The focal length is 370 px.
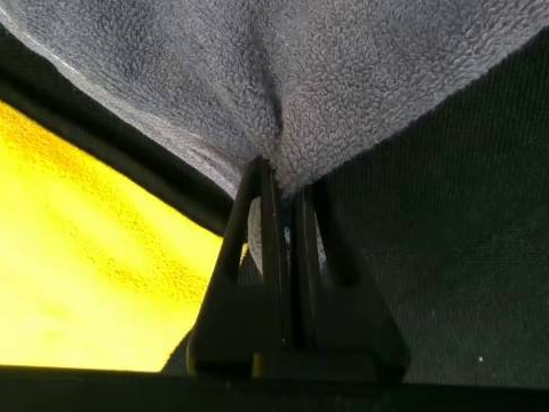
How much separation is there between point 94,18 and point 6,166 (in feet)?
0.233

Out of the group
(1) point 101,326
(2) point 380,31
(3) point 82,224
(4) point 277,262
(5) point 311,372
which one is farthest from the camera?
(1) point 101,326

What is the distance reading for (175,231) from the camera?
157mm

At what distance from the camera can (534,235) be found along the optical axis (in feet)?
0.516

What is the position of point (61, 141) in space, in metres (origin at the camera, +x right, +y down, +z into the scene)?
(-0.086, -0.026, 0.142)

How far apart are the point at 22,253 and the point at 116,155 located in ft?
0.223

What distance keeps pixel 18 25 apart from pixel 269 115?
9.3 cm

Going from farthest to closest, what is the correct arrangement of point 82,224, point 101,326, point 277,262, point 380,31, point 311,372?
1. point 101,326
2. point 82,224
3. point 380,31
4. point 277,262
5. point 311,372

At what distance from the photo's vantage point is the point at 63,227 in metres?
0.153

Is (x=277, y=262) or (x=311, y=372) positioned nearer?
(x=311, y=372)

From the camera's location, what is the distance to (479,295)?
6.73 inches

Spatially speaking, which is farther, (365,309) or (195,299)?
(195,299)

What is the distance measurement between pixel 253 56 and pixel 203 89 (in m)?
0.021

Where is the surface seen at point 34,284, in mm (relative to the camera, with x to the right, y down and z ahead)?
(-116, 38, 169)

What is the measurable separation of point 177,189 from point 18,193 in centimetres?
6.7

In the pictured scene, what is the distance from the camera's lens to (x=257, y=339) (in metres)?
0.076

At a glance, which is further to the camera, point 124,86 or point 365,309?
point 124,86

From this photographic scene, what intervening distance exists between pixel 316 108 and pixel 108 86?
7.7 cm

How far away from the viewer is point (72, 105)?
14.2 cm

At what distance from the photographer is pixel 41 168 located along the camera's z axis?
0.471 feet

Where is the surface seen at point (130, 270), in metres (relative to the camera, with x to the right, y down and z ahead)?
(-0.065, 0.029, 0.163)

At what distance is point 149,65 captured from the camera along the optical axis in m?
0.131

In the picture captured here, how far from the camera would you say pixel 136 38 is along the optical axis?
0.420 feet
